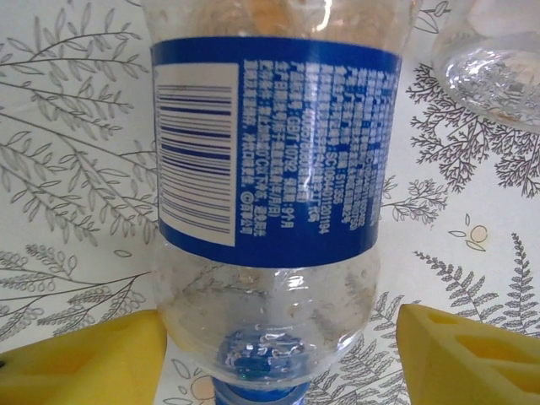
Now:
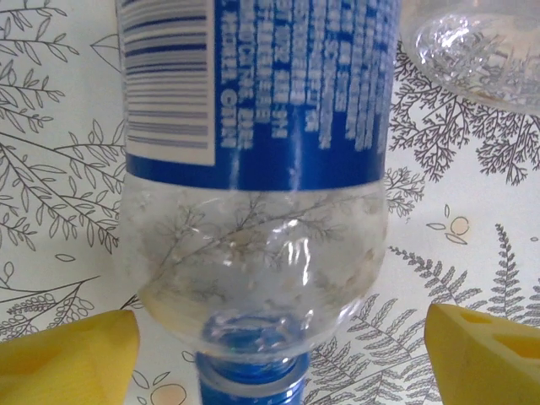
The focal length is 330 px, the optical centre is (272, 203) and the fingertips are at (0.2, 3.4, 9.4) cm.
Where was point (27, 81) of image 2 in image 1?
[102, 95]
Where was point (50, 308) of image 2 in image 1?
[106, 299]
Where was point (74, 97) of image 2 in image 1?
[141, 109]
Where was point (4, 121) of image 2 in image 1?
[79, 130]
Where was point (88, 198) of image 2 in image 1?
[147, 200]
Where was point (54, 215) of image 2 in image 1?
[116, 214]
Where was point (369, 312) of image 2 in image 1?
[395, 312]
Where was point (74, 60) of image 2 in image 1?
[144, 77]
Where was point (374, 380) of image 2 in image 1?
[397, 377]
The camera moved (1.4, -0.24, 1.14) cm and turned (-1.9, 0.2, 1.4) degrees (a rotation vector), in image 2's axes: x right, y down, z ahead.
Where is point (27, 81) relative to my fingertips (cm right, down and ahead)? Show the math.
Match in image 1: (102, 95)
Lens distortion: small
Without the rotation = (102, 95) rotated by (1.9, -0.2, -1.4) degrees = (96, 87)
Disparity in x = 96 - 27 = 69 px
Pixels from centre = 96 - 272 = -176 px
Depth = (focal length * move right - pixels from centre * move ahead) / disparity = (330 * 1.4 - (-176) * 1.14) / 69 = (462 - (-200.64)) / 69 = 662.64 / 69 = 9.6 cm
Right of the camera ~ -7.3 cm
Down from the camera ~ -3.6 cm
From the fingertips = (right, down, depth) - fingertips = (-7.3, -3.6, 9.6) - (0.2, 3.4, 9.4) = (-7.5, -7.0, 0.2) cm
If I closed now, would that point be between the fingertips? no
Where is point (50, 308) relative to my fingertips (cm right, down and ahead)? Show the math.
Match in image 1: (106, 299)
Lens distortion: small
Without the rotation = (106, 299) rotated by (1.9, -0.2, -1.4) degrees = (108, 291)
Disparity in x = 108 - 50 = 58 px
Pixels from centre = 108 - 272 = -164 px
Depth = (focal length * move right - pixels from centre * move ahead) / disparity = (330 * 1.4 - (-164) * 1.14) / 58 = (462 - (-186.96)) / 58 = 648.96 / 58 = 11.2 cm
Right of the camera ~ -7.7 cm
Down from the camera ~ 3.6 cm
From the fingertips = (right, down, depth) - fingertips = (-7.7, 3.6, 11.2) - (0.2, 3.4, 9.4) = (-7.9, 0.2, 1.8) cm
If I closed now, would that point be between the fingertips? no
